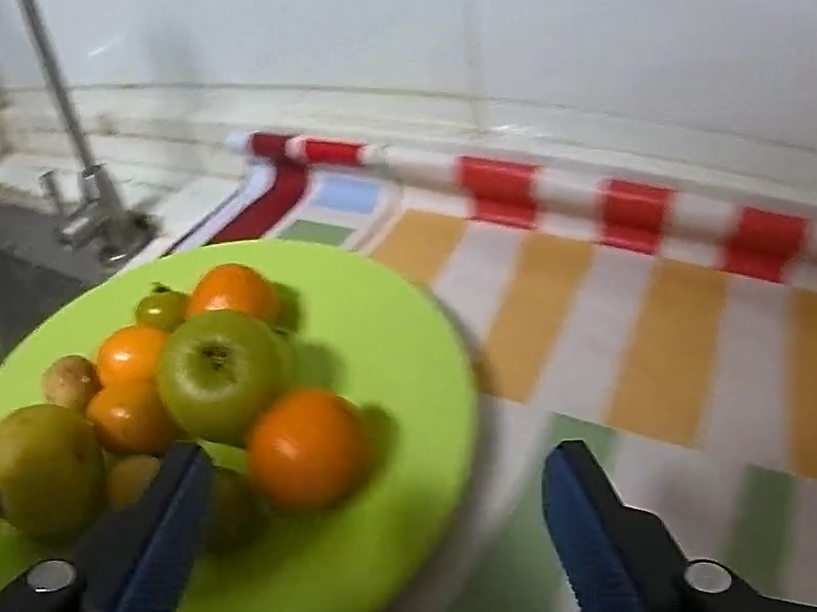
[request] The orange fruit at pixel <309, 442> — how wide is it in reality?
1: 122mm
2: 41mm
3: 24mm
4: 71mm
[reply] 2
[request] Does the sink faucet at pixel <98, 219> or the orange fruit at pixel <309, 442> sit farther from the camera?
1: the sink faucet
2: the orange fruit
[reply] 1
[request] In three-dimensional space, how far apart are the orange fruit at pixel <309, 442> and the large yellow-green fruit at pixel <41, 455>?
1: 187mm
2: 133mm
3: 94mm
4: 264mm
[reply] 3
